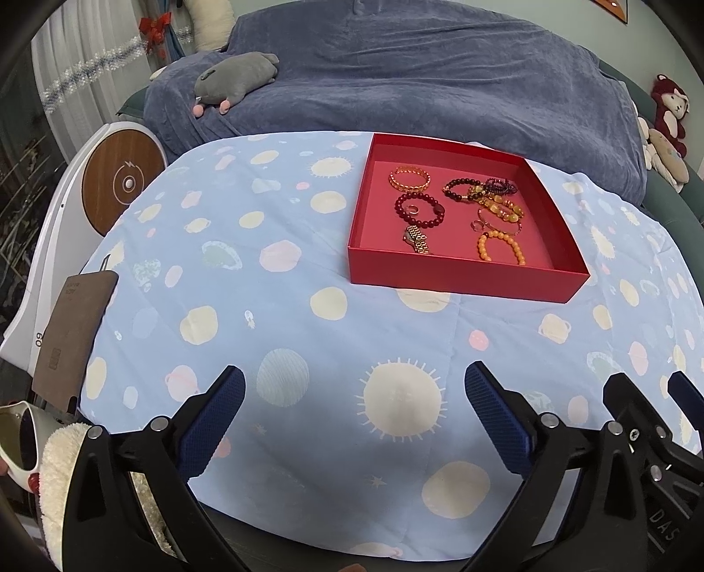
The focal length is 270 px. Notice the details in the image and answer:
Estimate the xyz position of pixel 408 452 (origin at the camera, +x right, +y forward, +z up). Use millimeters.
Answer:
(40, 166, -120)

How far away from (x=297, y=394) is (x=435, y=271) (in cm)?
15.1

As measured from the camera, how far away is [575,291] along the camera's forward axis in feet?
0.686

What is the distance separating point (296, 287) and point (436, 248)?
15.0cm

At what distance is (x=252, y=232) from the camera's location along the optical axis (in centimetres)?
30.5

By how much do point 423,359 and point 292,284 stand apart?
5.44 inches

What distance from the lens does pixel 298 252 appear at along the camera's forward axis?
0.921ft

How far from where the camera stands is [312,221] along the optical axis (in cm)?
31.0

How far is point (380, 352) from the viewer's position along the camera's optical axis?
0.214 metres

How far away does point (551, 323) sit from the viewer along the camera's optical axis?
0.712 feet

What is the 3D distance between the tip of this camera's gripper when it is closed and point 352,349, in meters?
0.088

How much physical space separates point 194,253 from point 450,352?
0.302m

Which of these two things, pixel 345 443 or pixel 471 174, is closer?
pixel 345 443

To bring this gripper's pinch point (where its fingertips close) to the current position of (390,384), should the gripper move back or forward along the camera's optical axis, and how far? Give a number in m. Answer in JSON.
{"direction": "forward", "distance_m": 0.068}

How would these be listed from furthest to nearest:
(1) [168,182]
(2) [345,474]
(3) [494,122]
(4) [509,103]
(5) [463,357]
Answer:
(4) [509,103]
(3) [494,122]
(1) [168,182]
(5) [463,357]
(2) [345,474]

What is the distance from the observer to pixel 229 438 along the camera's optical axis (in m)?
0.173

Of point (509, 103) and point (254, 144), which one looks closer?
point (254, 144)

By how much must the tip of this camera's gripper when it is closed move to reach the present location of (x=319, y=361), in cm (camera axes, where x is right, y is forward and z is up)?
(-2.7, 8.1, -2.6)

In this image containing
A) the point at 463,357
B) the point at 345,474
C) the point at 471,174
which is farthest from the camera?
the point at 471,174

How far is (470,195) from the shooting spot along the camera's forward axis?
1.037 ft

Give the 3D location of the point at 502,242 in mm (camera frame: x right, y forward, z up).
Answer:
(176, 281, 51)

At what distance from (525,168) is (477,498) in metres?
0.418

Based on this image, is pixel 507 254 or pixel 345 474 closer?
pixel 345 474

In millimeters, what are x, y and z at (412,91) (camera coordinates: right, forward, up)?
(216, 779, 701)

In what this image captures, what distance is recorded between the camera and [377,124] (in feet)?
2.544

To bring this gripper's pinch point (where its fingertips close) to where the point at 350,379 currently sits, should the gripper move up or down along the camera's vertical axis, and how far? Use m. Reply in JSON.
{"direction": "down", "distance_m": 0.038}

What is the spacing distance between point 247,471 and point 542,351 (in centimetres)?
27.1
